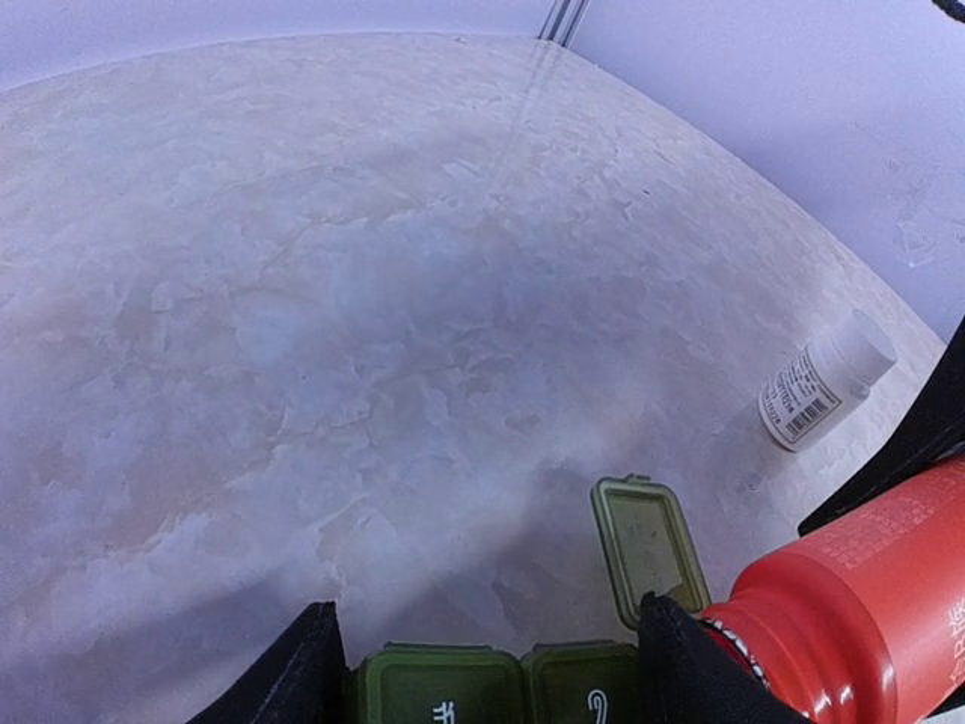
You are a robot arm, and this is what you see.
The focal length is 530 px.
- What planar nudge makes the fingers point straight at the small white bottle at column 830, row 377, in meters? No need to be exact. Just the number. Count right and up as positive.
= (+0.13, +0.01)
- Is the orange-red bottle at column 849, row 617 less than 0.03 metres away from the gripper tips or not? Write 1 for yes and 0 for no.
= 0
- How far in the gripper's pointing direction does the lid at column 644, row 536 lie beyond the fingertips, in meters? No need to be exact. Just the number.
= 0.03
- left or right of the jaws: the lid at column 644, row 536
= right
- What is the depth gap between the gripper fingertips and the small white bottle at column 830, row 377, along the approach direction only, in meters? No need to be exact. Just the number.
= 0.09
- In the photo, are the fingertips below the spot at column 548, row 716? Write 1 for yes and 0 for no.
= 0
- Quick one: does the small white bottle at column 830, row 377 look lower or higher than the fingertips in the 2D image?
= higher
